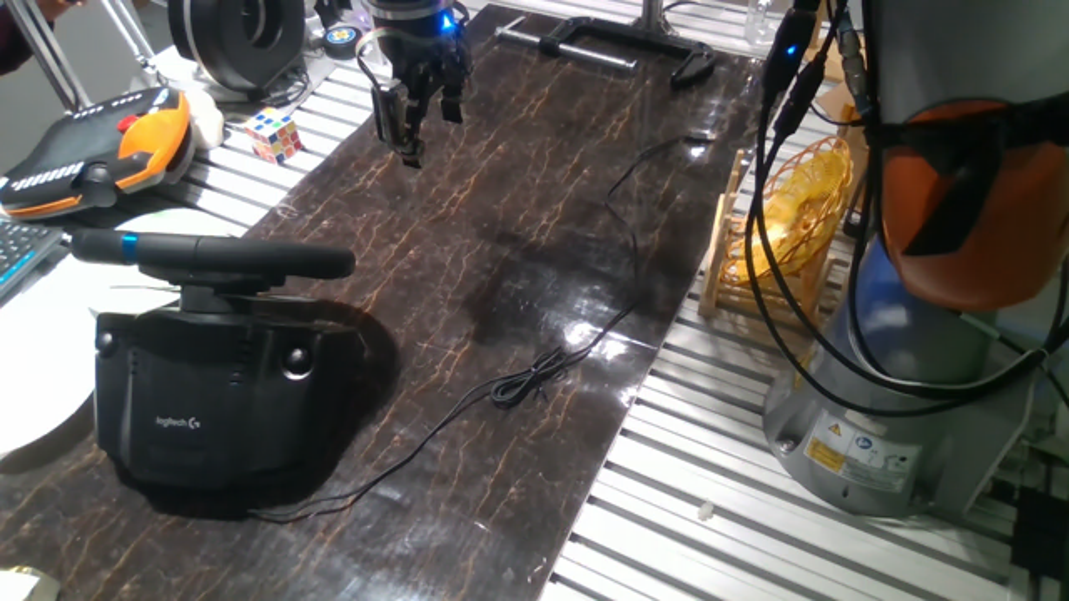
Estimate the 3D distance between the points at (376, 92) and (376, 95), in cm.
0.3
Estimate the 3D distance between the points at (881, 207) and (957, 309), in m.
0.082
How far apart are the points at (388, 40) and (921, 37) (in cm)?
45.4
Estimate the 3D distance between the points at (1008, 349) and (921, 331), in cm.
5.3
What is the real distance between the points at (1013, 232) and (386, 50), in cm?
53.6
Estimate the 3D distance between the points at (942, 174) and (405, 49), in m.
0.467
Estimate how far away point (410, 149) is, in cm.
78.4
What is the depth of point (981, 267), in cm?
47.7
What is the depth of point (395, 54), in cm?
71.9
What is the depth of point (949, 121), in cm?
45.9
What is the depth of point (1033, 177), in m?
0.450
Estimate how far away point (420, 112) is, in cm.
75.9
